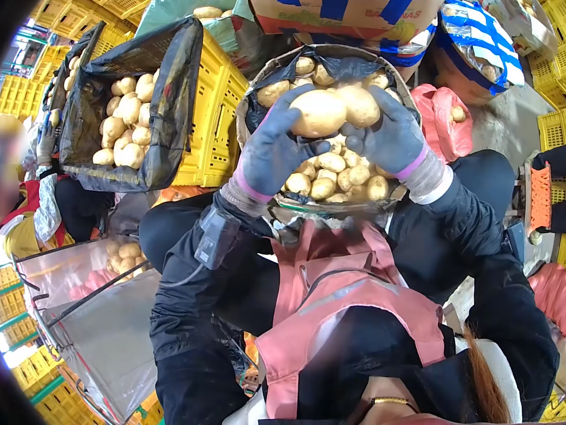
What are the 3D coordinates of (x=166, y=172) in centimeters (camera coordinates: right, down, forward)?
(-24.5, -8.0, 41.4)

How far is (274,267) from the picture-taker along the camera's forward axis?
47.3cm

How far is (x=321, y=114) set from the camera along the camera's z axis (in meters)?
0.231

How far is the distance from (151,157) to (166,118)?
87 millimetres

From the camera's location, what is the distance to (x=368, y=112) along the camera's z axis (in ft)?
0.801

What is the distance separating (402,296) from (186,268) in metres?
0.320

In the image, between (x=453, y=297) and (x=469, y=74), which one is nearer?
(x=469, y=74)

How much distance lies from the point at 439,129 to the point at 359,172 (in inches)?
11.01

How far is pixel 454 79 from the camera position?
0.484 metres

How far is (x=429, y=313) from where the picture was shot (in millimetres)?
236

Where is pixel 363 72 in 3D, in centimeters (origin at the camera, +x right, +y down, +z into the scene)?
(19.6, -36.0, 45.6)

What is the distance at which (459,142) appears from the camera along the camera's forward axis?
21.65 inches

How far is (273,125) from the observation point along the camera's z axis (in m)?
0.227

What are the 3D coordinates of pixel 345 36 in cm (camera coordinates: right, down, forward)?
(14.6, -45.5, 42.3)

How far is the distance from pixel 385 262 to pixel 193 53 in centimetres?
64.3

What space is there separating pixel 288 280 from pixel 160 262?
26.0 cm

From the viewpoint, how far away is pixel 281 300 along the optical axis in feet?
1.394

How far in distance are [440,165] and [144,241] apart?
0.477 metres

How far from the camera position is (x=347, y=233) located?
738 mm

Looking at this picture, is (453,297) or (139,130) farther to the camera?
(453,297)
